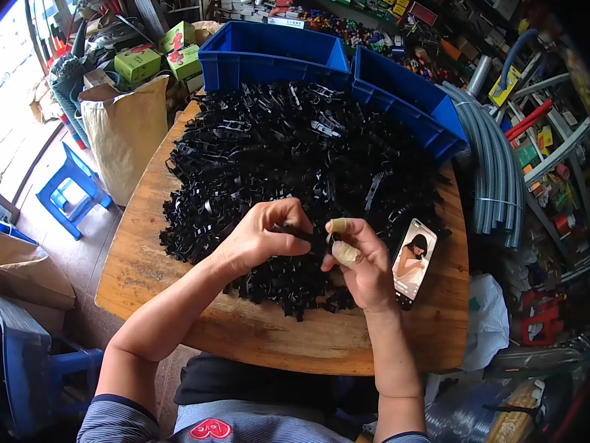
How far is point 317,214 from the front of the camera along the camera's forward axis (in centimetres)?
37.3

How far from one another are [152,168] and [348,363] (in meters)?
0.487

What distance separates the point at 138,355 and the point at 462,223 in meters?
0.712

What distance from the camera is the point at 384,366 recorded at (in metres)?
0.264

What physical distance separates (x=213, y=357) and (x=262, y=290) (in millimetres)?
182

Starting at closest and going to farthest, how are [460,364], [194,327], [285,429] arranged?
[285,429] < [194,327] < [460,364]

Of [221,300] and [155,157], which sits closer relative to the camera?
[221,300]

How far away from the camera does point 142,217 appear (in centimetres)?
32.3

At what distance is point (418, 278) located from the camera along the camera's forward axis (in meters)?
0.361

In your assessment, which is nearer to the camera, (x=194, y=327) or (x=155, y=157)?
(x=194, y=327)

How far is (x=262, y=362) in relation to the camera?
278 mm

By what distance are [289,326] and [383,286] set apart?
6.15 inches

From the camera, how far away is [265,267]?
31.7 cm

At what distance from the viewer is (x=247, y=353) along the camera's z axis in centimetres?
27.9

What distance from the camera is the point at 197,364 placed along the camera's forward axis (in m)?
0.337

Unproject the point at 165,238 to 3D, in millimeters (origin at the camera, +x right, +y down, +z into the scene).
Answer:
(-202, 26, 313)

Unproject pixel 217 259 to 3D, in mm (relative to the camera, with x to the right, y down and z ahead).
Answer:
(-82, 40, 229)

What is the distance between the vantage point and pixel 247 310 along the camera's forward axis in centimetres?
30.6

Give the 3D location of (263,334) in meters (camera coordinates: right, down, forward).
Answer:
(-0.045, 0.162, 0.296)

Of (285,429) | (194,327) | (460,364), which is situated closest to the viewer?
(285,429)

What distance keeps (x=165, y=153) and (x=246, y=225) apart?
280 millimetres

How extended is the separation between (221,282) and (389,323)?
0.690ft
